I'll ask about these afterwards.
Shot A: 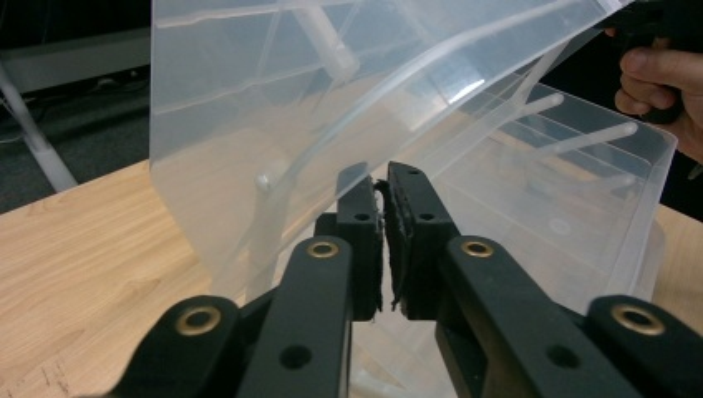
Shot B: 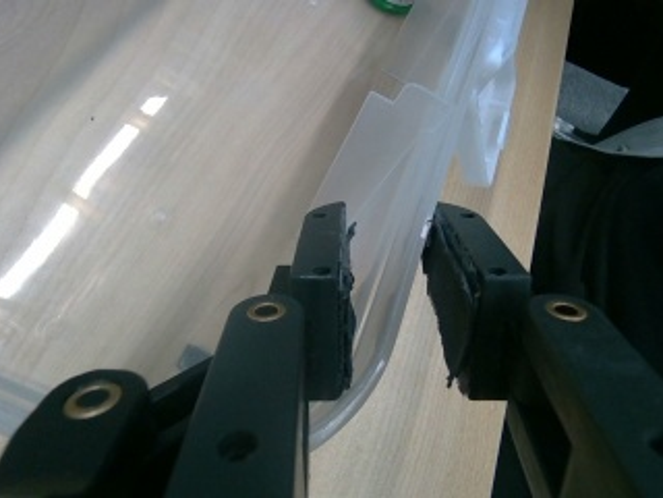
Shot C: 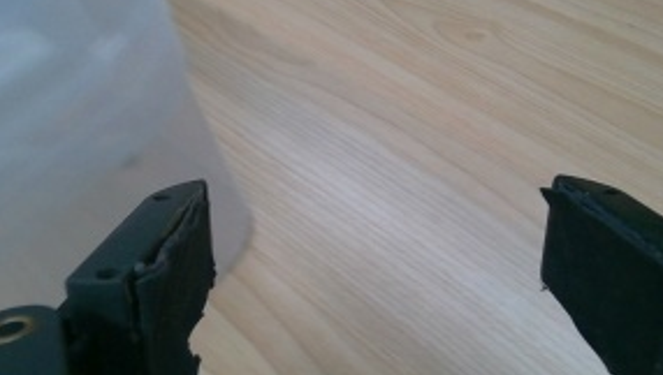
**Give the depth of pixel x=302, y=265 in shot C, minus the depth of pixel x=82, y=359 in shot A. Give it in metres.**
-0.076 meters

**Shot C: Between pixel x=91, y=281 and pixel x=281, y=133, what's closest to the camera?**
Pixel x=91, y=281

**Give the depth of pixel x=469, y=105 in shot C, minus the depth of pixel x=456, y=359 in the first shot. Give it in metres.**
0.161 meters

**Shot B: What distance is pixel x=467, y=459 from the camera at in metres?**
Roughly 0.182 meters

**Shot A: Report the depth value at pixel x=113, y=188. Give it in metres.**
Roughly 0.418 meters

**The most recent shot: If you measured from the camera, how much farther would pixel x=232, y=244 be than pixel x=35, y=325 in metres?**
Roughly 0.137 meters

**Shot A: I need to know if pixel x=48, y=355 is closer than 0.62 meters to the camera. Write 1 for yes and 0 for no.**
1

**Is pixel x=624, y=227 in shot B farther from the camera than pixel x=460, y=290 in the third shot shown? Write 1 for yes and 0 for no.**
1

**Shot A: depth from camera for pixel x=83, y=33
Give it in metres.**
Roughly 1.589 meters

